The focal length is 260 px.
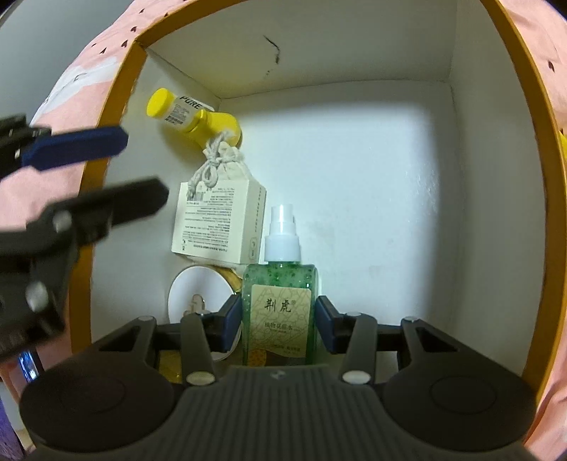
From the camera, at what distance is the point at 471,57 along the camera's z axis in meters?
0.093

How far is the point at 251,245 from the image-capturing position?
17.2 cm

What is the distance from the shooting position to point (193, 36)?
0.129 metres

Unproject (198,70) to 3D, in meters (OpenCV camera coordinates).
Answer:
(-0.060, -0.127, 0.167)

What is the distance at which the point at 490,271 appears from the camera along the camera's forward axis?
0.314 feet

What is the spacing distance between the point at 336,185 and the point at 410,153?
54 mm

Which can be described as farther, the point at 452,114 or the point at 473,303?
the point at 452,114

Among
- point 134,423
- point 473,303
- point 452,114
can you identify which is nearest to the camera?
point 134,423

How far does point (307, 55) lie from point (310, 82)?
0.097 feet

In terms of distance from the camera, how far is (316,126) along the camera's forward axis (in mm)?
175

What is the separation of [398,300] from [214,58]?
0.199 m

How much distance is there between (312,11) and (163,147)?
13.3 cm

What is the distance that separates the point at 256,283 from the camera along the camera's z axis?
138 mm

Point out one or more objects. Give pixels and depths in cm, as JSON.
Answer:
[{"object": "yellow-capped bottle", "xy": [191, 113], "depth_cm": 15.2}, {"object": "round white compact", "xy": [198, 287], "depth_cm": 17.8}, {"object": "upright green spray bottle", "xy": [279, 279], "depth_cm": 13.6}, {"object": "white printed carton", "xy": [220, 227], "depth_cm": 17.2}, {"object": "box floor", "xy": [372, 198], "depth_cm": 15.7}, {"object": "drawstring pouch", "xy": [216, 163], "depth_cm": 17.7}]

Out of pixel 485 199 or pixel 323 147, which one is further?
pixel 323 147

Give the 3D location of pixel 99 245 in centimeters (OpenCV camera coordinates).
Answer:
(-10.6, 0.4, 13.3)

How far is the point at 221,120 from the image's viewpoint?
0.581 ft

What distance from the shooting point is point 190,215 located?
18.4 centimetres
